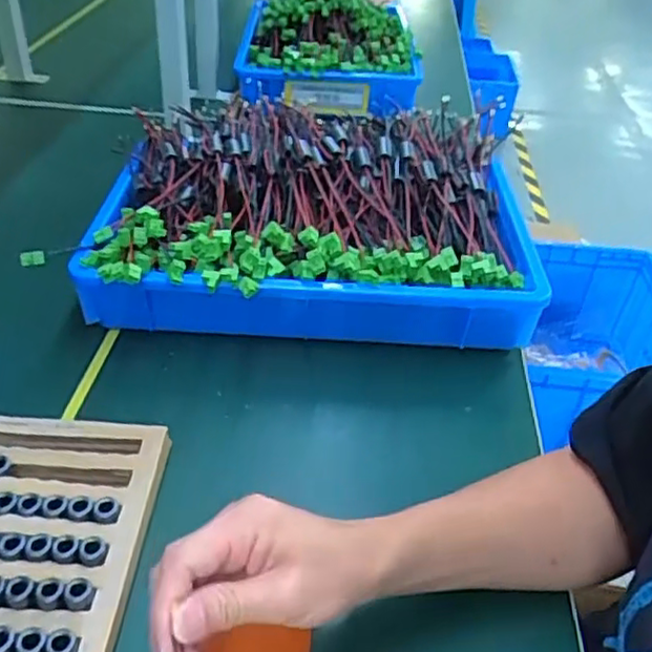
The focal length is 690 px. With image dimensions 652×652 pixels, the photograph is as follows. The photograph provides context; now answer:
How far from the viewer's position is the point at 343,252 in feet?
2.00

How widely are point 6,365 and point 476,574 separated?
19.96 inches

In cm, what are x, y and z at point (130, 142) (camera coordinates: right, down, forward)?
(-21.5, -20.3, 75.4)

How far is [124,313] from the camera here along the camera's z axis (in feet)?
2.04

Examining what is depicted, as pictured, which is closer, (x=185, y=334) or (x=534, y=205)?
(x=185, y=334)

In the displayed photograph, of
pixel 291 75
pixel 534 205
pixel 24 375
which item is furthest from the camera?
pixel 534 205

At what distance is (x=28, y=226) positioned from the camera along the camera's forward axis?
79.9 cm

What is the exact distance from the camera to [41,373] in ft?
2.33

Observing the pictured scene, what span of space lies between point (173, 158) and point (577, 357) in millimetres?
880

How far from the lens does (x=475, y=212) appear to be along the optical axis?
2.373 feet

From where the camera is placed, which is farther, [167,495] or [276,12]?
[276,12]

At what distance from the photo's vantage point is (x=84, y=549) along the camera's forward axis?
44.4 cm

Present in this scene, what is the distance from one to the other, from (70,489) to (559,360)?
3.430 ft

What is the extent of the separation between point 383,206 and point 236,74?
430 mm

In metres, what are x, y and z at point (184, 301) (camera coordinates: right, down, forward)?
(-0.126, -0.021, 0.609)

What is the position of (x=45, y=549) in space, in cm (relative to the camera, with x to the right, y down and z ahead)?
(-18.1, 14.4, 44.2)

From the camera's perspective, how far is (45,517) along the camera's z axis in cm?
46.0

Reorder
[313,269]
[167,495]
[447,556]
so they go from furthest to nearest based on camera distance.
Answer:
[313,269], [167,495], [447,556]

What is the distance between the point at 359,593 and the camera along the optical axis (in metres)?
0.38

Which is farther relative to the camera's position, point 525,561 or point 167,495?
point 167,495

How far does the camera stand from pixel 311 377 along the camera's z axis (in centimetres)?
62.3

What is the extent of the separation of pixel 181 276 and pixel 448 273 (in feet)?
0.78

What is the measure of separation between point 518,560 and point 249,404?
0.25 m
